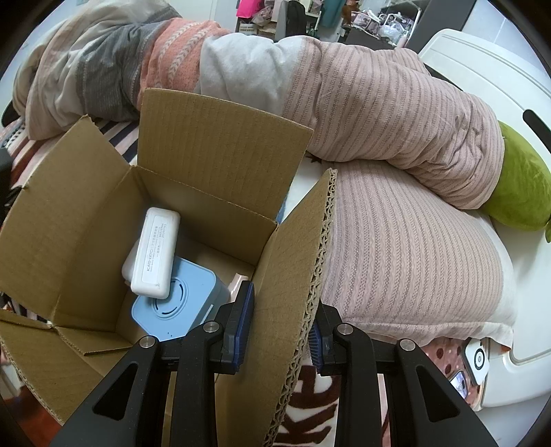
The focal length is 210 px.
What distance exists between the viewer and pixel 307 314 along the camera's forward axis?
2.58 inches

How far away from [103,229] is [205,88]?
9.42 inches

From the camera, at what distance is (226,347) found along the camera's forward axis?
7.0 centimetres

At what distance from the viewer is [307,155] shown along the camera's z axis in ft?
1.212

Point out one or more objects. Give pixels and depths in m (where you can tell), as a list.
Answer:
- light blue cube (183, 309): 0.159 m
- open cardboard box (68, 214)
- green plush (520, 192)
- phone (476, 358)

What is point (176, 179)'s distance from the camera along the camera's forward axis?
15.9 centimetres

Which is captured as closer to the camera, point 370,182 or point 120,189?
point 120,189

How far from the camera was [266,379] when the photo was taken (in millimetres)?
65

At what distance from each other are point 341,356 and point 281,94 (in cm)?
28.1

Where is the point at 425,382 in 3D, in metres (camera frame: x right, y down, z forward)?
(0.051, 0.050, 0.045)

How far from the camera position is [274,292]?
0.324 feet

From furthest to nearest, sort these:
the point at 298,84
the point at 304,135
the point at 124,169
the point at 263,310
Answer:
the point at 298,84
the point at 124,169
the point at 304,135
the point at 263,310

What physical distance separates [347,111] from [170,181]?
0.227 metres

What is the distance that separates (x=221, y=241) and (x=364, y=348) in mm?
181

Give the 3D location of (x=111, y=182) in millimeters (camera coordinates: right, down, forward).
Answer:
(-139, -45, 137)

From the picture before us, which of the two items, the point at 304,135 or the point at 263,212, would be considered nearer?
the point at 304,135

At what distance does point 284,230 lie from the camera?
5.24 inches

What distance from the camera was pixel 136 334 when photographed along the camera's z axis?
0.581 ft
